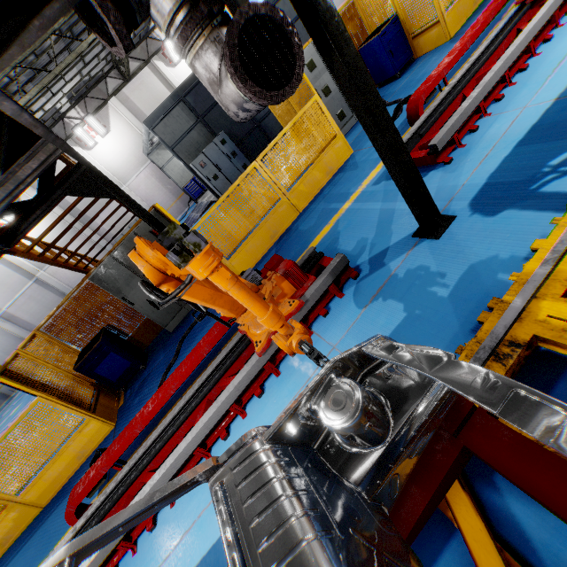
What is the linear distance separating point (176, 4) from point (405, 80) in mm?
7589

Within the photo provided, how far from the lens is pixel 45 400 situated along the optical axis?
520 centimetres

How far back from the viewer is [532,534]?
151cm

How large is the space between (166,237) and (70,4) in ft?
4.77

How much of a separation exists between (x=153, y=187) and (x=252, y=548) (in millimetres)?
23509

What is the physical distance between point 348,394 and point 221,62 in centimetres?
255

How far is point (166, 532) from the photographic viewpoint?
319 centimetres

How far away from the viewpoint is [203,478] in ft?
4.60

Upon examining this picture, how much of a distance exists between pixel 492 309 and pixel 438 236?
1.18 metres

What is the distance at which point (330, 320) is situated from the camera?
3602 millimetres

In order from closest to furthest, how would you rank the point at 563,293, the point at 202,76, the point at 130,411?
1. the point at 563,293
2. the point at 202,76
3. the point at 130,411

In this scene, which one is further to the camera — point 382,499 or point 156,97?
point 156,97

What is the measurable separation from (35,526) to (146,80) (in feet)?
77.4

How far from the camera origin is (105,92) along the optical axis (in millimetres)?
18594

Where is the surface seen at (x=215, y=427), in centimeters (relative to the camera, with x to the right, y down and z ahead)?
(-85, 180, 354)

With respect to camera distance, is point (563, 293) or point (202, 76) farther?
point (202, 76)

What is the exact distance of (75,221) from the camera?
6.45 m

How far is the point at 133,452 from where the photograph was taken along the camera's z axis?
4.73m

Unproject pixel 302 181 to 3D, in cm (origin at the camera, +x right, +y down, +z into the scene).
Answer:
(43, -230, 637)

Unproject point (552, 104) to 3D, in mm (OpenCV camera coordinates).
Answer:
(3231, -2145, 3406)

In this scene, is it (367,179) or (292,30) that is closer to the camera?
(292,30)

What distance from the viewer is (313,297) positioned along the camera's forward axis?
3.57 m

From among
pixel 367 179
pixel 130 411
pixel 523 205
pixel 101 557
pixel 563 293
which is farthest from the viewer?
pixel 130 411
